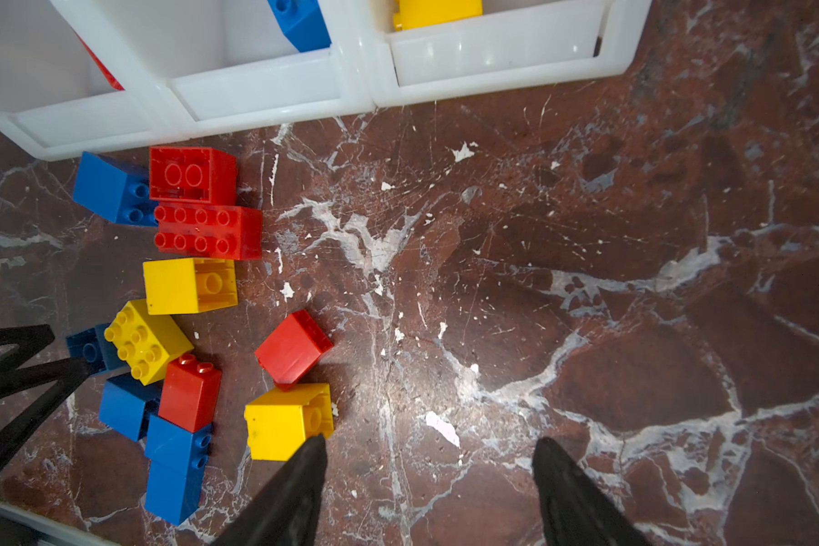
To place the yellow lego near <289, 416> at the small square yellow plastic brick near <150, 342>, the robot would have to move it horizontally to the left in the image.
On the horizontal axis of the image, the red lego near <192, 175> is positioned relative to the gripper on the left.
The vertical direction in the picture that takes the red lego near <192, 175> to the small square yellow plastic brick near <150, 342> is down.
